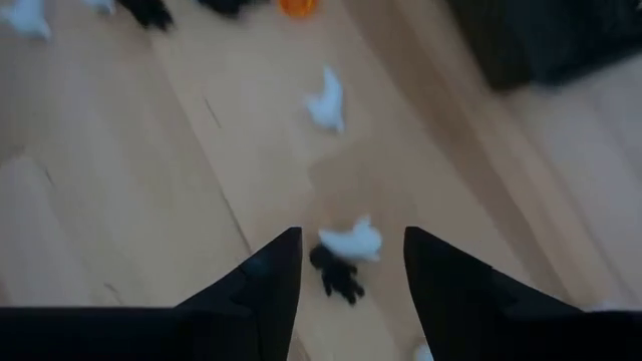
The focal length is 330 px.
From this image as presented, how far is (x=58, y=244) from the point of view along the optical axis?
6.99 inches

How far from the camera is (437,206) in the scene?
172 mm

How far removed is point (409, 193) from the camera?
0.174 meters

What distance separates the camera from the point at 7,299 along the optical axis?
176 millimetres

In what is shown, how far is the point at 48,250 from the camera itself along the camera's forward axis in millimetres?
177

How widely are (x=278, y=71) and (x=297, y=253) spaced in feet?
0.409

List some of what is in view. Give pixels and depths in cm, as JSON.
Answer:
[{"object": "white trinket", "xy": [353, 241], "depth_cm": 16.7}]

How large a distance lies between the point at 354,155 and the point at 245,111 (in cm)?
6.5

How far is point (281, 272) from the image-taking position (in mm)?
73

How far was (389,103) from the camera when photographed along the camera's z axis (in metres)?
0.179

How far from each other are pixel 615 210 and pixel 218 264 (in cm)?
21.1

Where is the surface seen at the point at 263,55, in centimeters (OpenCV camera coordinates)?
(-3.5, -7.1, 18.4)

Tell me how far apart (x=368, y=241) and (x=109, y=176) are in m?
0.146

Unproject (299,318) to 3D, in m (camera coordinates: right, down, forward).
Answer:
(-0.013, 0.071, 0.170)

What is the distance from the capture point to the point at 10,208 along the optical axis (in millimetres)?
180
